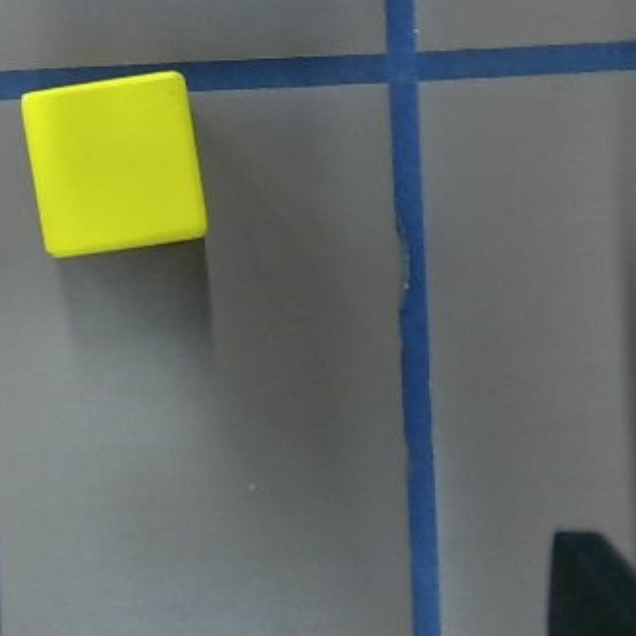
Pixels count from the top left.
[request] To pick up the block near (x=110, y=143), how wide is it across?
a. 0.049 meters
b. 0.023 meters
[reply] a. 0.049 meters
